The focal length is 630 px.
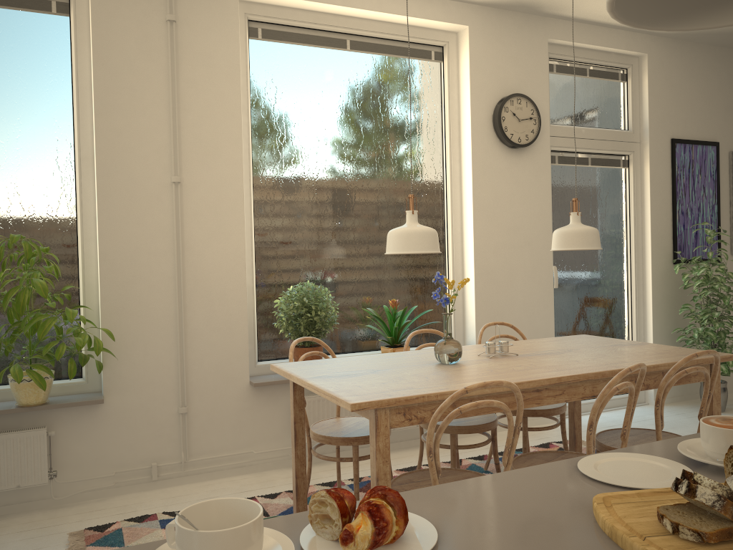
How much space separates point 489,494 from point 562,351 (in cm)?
213

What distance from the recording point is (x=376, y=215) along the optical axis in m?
4.16

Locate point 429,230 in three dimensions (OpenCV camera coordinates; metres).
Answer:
(0.25, -0.15, 2.49)

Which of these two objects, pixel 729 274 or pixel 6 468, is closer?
pixel 6 468

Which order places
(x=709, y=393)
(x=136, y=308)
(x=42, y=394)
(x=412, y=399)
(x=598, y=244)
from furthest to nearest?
(x=136, y=308), (x=42, y=394), (x=598, y=244), (x=709, y=393), (x=412, y=399)

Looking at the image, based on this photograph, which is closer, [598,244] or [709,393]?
[709,393]

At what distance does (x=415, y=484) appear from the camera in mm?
2208

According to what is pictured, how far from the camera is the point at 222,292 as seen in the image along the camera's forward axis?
356 centimetres

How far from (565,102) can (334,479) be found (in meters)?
3.19

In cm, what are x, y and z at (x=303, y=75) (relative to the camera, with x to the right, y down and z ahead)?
(-39, -121, 394)

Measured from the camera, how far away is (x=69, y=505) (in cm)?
322

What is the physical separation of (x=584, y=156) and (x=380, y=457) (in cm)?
354

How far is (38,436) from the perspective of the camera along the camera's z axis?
3.09m

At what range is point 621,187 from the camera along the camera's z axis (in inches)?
196

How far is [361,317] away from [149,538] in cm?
184

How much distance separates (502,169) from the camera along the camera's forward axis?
14.3 ft

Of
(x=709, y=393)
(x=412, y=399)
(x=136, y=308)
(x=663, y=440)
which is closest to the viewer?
(x=663, y=440)

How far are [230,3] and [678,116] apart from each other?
360cm

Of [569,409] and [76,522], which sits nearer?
[76,522]

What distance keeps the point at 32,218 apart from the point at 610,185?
13.2 feet

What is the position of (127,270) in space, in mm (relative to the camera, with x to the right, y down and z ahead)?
(-1262, 0, 3356)

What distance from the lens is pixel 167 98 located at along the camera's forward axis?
11.3 ft

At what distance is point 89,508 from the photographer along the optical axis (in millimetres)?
3172
